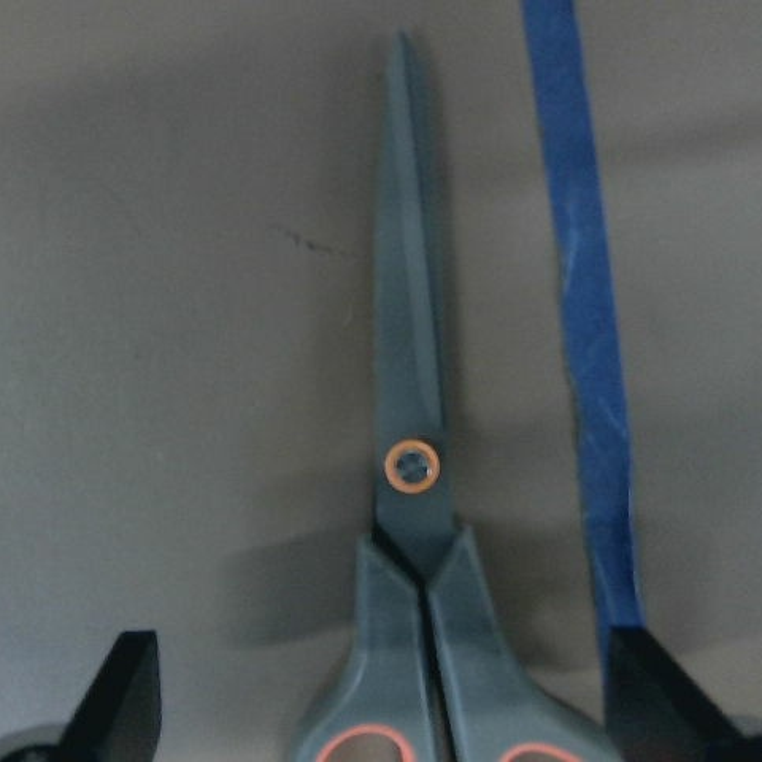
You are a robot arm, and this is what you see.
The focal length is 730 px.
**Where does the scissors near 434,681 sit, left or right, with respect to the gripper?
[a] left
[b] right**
[b]

